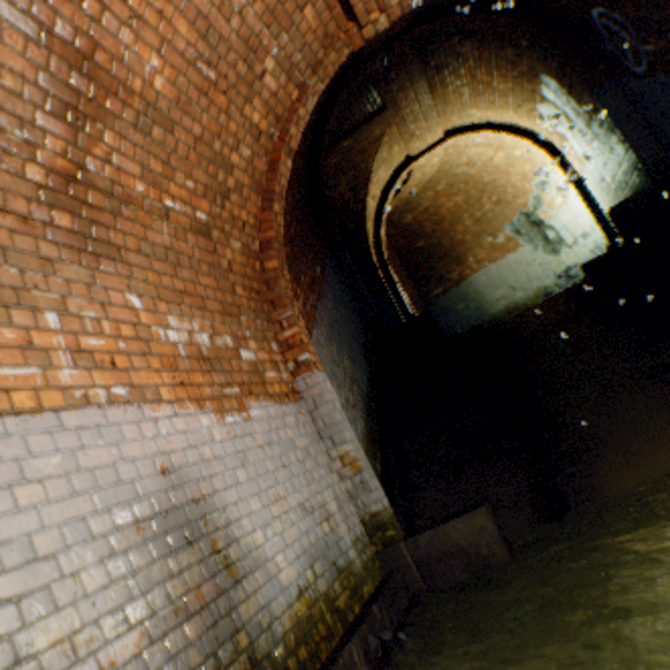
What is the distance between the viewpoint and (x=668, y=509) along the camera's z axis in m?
5.19

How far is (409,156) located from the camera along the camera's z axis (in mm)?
15669

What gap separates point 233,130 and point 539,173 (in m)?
2.28

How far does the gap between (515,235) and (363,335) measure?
10.0 m

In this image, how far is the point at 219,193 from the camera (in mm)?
4963

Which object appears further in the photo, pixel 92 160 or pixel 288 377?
pixel 288 377

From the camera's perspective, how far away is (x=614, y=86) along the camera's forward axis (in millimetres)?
9887

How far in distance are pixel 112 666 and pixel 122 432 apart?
1.07 metres

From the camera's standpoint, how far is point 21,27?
2910 millimetres

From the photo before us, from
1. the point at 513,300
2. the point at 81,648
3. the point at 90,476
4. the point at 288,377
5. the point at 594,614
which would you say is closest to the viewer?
the point at 81,648

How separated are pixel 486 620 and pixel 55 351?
3.43 meters

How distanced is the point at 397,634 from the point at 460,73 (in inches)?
442

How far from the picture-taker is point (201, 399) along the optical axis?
3.78 metres

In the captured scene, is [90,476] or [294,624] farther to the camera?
[294,624]

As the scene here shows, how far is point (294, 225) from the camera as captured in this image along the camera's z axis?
8.47 m

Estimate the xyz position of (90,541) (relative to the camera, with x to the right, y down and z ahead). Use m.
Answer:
(-0.94, 0.79, 2.32)

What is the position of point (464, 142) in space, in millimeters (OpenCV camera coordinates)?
(2931, -4484, 16412)

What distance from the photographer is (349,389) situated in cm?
730

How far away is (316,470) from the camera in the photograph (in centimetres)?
500

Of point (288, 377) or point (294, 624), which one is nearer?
point (294, 624)

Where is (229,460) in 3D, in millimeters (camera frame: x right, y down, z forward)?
(-638, 750, 3729)

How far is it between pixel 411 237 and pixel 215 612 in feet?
57.5

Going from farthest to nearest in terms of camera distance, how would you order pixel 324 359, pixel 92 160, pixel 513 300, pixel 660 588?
pixel 513 300 → pixel 324 359 → pixel 660 588 → pixel 92 160
